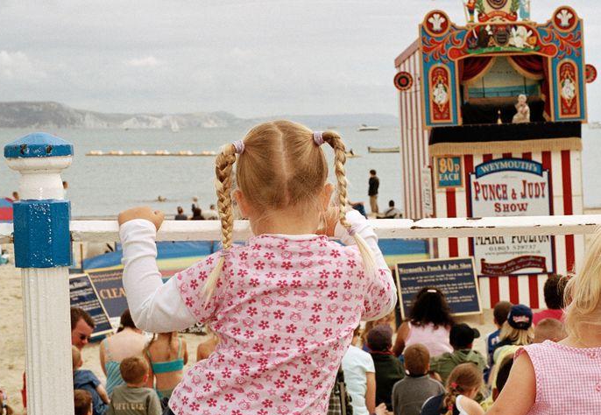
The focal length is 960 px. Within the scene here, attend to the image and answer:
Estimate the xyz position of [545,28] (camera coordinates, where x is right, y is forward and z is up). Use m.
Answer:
(2.98, 11.51, 2.18)

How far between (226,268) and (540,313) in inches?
199

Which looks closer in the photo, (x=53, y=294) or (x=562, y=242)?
(x=53, y=294)

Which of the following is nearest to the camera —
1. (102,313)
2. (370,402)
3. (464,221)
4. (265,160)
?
(265,160)

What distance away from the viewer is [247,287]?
2.07 meters

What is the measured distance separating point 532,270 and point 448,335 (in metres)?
4.78

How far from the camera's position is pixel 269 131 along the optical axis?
2.08 m

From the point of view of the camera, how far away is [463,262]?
446 inches

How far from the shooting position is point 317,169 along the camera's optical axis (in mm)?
2091

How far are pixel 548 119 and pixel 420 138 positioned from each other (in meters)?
2.06

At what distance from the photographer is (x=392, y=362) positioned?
6.27 metres

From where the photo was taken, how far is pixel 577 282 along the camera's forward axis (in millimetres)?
2100

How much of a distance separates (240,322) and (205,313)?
0.08 meters

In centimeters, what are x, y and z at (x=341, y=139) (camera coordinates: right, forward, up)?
(9, 207, 15)

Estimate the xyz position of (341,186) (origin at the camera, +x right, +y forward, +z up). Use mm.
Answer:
(89, 2090, 45)

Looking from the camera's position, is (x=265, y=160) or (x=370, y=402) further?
(x=370, y=402)

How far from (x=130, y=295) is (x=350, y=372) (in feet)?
10.7

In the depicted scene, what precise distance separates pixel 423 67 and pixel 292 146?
9.65m

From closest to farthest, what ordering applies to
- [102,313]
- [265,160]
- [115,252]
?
1. [265,160]
2. [102,313]
3. [115,252]

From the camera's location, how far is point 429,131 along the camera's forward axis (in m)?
11.9

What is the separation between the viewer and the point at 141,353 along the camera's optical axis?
5.96 metres

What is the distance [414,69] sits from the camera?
43.5 feet
